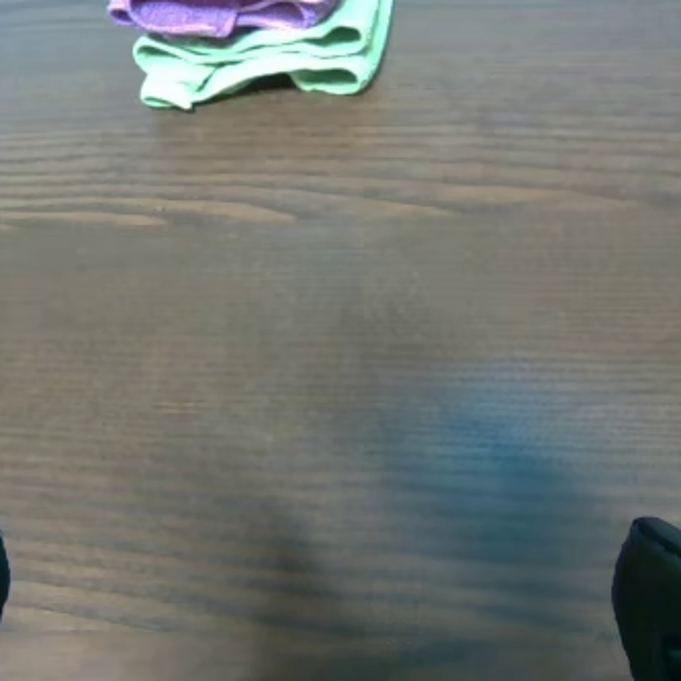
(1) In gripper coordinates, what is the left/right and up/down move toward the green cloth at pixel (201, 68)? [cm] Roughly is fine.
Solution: 6 centimeters left, 3 centimeters up
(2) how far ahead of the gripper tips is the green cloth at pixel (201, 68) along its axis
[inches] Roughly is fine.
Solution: Around 13 inches
